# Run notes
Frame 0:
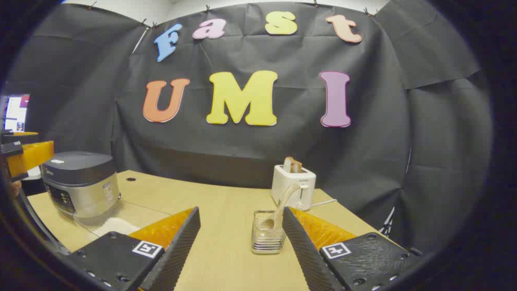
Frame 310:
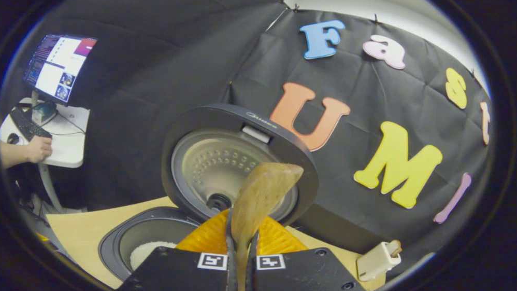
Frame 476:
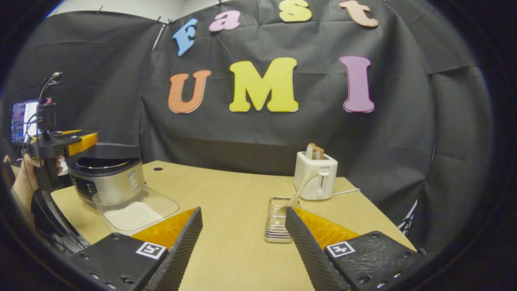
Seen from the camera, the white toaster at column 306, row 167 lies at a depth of 56 centimetres.
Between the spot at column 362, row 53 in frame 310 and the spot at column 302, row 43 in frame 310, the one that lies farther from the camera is the spot at column 302, row 43 in frame 310.
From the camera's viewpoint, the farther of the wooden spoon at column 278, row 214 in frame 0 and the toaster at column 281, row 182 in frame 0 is the toaster.
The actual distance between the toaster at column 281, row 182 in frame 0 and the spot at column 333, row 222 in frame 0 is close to 25 centimetres.
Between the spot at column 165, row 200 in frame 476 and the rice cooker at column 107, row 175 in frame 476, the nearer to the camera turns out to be the rice cooker at column 107, row 175 in frame 476.
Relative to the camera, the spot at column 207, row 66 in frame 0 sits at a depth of 84 centimetres.
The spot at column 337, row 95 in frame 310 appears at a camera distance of 67 centimetres.
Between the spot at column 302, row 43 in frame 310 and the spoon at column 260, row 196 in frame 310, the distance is 101 centimetres.
